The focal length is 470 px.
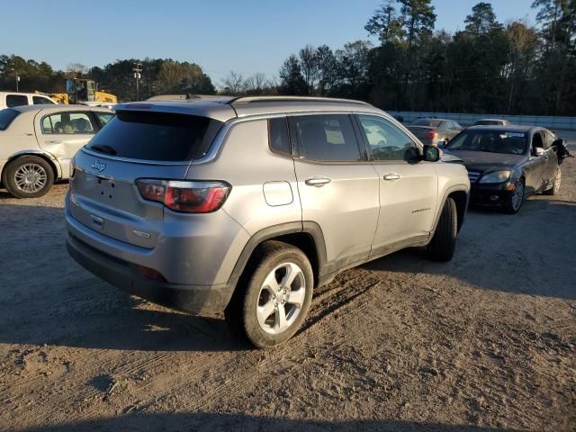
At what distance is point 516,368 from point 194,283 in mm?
2409

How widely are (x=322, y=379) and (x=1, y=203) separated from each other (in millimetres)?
7005

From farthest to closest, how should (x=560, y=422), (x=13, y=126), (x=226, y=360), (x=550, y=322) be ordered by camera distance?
(x=13, y=126)
(x=550, y=322)
(x=226, y=360)
(x=560, y=422)

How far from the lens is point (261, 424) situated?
277cm

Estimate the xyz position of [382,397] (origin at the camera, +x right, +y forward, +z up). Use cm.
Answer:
(62, 306, -118)

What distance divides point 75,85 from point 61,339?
102ft

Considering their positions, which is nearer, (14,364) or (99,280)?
(14,364)

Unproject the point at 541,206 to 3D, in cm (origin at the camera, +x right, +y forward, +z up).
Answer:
(518, 959, 19)

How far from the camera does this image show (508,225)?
780cm

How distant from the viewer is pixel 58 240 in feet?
19.5

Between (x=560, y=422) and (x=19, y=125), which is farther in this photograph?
(x=19, y=125)

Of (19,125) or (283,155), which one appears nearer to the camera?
(283,155)

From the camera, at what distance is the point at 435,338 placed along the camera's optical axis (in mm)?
3828

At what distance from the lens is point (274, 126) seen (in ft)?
11.5

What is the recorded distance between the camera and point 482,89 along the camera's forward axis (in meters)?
70.6

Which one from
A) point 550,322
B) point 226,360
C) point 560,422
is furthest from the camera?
point 550,322

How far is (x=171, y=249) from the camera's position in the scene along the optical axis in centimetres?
297

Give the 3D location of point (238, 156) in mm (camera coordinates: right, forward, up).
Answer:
(-340, 3195, 408)

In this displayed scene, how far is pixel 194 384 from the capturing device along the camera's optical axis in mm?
3135

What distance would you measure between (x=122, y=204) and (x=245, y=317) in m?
1.15

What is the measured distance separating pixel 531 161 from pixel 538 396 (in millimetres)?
7086

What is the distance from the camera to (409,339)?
3807 millimetres

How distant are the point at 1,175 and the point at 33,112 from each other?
1.33 meters
